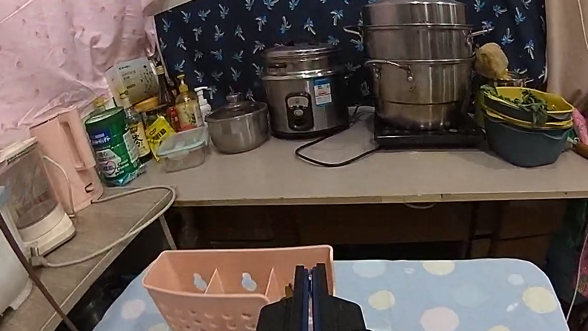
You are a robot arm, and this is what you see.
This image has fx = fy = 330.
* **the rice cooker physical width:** 23.0 cm
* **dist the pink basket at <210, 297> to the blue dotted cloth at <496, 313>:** 34.5 cm
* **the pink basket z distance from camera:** 26.6 cm
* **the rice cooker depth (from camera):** 83.7 cm
